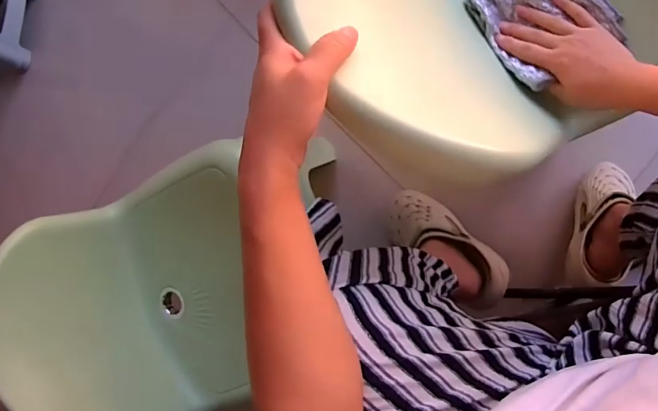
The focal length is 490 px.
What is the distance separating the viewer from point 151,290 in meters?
0.663

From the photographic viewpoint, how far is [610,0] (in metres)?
0.410

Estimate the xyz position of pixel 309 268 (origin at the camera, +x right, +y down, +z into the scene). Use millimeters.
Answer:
(-14, 42, 328)

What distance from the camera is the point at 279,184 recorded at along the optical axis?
1.034 ft

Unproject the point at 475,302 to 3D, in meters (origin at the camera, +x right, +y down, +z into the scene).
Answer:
(0.204, 0.142, 0.670)

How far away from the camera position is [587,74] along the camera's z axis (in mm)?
378

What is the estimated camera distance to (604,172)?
694 mm

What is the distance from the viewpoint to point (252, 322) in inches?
13.09

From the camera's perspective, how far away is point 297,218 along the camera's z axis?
12.97 inches

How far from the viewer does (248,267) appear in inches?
12.95

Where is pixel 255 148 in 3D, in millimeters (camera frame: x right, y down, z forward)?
(-48, -35, 314)

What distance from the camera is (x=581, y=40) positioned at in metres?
0.409
